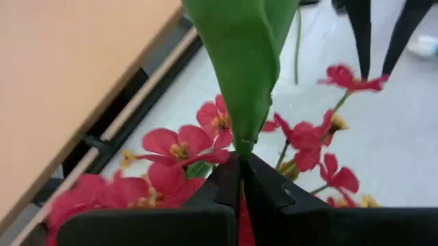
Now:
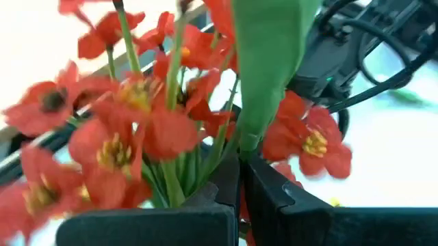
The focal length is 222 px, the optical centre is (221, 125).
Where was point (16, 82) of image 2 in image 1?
[63, 132]
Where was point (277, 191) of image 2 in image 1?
on the gripper
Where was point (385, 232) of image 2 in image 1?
on the gripper
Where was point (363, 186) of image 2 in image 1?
[393, 190]
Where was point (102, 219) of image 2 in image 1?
on the gripper
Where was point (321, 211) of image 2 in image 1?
on the gripper
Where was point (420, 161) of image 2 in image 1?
out of view
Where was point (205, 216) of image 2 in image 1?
on the gripper
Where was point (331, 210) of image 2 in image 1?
on the gripper
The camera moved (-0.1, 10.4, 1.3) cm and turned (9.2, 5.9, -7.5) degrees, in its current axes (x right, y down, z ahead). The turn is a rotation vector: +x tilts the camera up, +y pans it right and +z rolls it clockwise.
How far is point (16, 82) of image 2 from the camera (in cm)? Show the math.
Match in image 1: (63, 132)
Lens distortion: small
With the camera's turn undone = (63, 132) rotated by (-9.2, -5.9, 7.5) degrees = (22, 146)
Parallax in y = 146 - 82 = 64 px
Pixels from centre = 146 - 125 = 21 px
Depth = (focal length × move down - pixels from centre × move ahead) / parallax = (222 × 10.4 - 21 × 1.3) / 64 = (2308.8 - 27.3) / 64 = 2281.5 / 64 = 35.6 cm
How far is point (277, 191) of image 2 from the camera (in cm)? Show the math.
Match in image 1: it moves with the camera, so can't triangulate
Depth ≈ 6.7 cm
